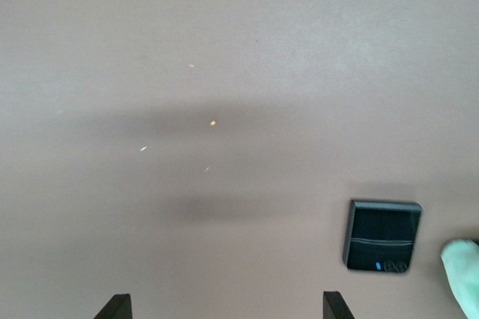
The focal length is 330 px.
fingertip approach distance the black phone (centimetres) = 19
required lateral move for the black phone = right
